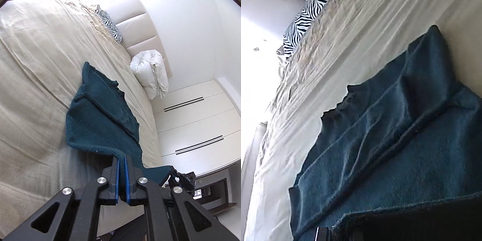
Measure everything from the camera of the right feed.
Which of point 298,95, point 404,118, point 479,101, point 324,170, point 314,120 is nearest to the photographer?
point 479,101

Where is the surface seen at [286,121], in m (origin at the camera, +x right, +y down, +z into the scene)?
(-0.285, 0.000, 0.997)

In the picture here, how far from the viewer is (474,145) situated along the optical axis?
26.4 centimetres

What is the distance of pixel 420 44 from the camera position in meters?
0.429

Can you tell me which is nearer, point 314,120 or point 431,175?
point 431,175

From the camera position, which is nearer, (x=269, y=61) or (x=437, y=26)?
(x=437, y=26)

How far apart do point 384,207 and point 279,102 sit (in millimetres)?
1093

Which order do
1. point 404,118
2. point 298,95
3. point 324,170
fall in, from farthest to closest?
point 298,95
point 324,170
point 404,118

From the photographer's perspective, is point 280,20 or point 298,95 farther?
point 280,20

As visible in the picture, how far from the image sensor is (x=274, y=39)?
6.323ft

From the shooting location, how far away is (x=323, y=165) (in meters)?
0.539

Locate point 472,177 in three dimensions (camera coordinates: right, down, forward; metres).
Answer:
(0.115, 0.055, 0.252)

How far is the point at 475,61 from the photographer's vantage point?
33.0cm

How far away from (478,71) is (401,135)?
14.3 centimetres

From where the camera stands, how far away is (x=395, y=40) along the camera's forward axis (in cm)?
54.3

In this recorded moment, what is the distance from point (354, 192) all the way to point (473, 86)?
0.819 ft

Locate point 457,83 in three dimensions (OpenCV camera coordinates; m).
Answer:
(0.125, -0.052, 0.330)

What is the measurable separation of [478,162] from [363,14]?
0.678m

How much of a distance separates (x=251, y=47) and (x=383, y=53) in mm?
1990

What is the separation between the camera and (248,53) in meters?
2.245

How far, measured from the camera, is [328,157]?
53.6 centimetres

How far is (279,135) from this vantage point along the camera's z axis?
39.46 inches

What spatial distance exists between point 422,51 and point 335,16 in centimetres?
81.0
